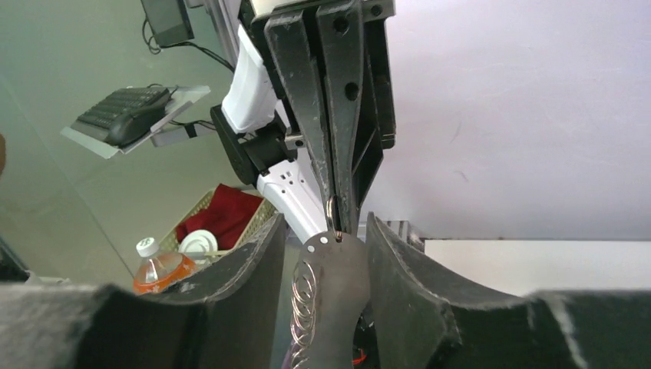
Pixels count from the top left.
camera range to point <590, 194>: 62.9 cm
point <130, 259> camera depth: 139.8 cm
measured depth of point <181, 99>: 57.4 cm
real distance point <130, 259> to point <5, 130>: 63.9 cm
